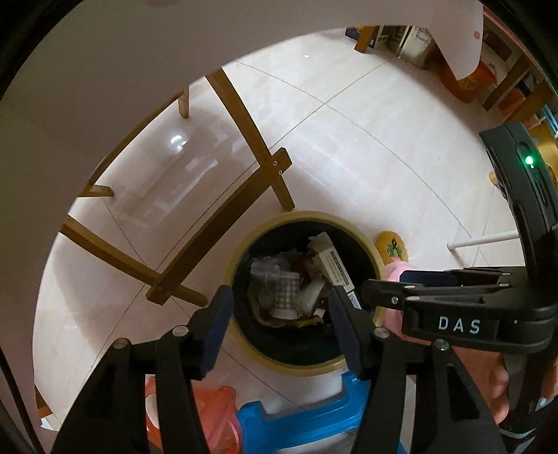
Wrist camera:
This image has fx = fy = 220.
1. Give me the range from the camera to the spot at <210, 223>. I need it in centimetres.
37.6cm.
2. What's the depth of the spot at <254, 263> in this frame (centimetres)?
35.0cm.
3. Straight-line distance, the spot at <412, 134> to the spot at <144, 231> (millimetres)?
961mm.
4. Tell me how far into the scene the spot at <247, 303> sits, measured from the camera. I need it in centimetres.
36.4cm.
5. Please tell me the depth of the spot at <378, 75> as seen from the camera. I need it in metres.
0.672m.
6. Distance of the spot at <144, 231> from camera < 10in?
No.
